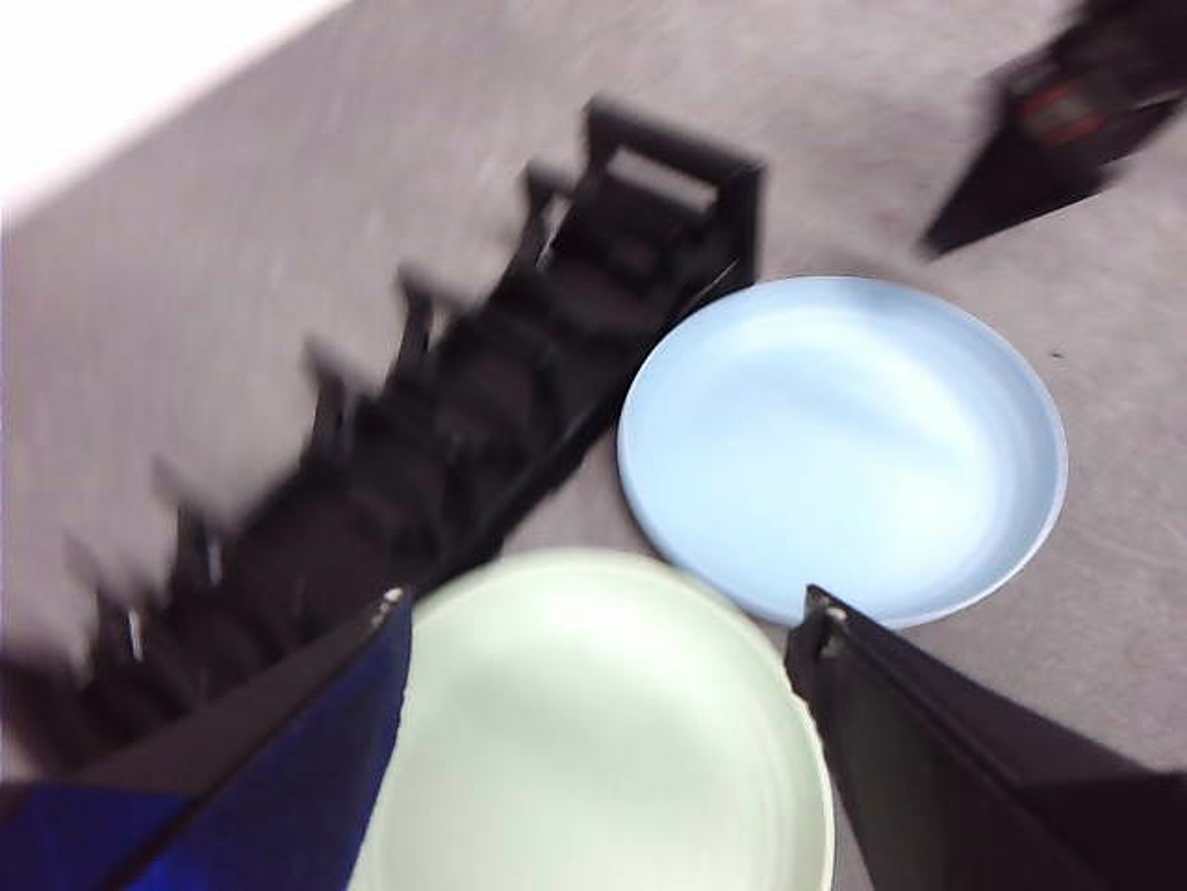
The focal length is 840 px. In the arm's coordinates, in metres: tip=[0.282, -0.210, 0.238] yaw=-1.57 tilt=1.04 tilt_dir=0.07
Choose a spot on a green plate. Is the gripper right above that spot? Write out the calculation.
Green plate: pixel (596, 724)
Where the gripper would land: below the picture
Offset right in the picture ≈ -0.032 m
Offset up in the picture ≈ 0.070 m
Picture right, in the arm's axes = (cos(yaw), sin(yaw)) = (cos(-1.57), sin(-1.57)) = (0.001, -1.000)
Picture up, in the arm's axes = (-sin(yaw), cos(yaw)) = (1.000, 0.001)
Move = offset right * picture right + offset up * picture up = -0.032 * (0.001, -1.000) + 0.070 * (1.000, 0.001) = (0.070, 0.032) m
New position = tip + move = (0.282, -0.210) + (0.070, 0.032) = (0.352, -0.178) m
Distance to move = sqrt(0.070^2 + 0.032^2) = 0.077 m
Lined up (within 0.02 m)? 0.077 >= 0.02, so no
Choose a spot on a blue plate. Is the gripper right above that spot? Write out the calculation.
Blue plate: pixel (844, 435)
Where the gripper would land: below the picture
Offset right in the picture ≈ 0.093 m
Offset up in the picture ≈ 0.208 m
Picture right, in the arm's axes = (cos(yaw), sin(yaw)) = (cos(-1.57), sin(-1.57)) = (0.001, -1.000)
Picture up, in the arm's axes = (-sin(yaw), cos(yaw)) = (1.000, 0.001)
Move = offset right * picture right + offset up * picture up = 0.093 * (0.001, -1.000) + 0.208 * (1.000, 0.001) = (0.208, -0.093) m
New position = tip + move = (0.282, -0.210) + (0.208, -0.093) = (0.490, -0.303) m
Distance to move = sqrt(0.208^2 + (-0.093)^2) = 0.228 m
Lined up (within 0.02 m)? 0.228 >= 0.02, so no
